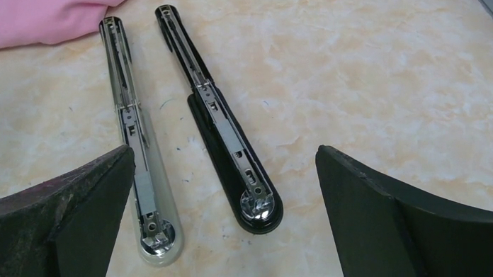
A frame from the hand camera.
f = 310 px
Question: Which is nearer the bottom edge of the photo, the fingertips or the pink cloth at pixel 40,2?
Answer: The fingertips are closer to the bottom edge than the pink cloth at pixel 40,2.

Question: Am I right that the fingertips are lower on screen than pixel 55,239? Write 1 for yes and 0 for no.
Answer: 0.

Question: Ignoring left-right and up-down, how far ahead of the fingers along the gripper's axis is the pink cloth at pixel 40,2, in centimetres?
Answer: Estimated 25.7 cm.

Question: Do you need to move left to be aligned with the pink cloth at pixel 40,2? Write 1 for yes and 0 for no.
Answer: 1

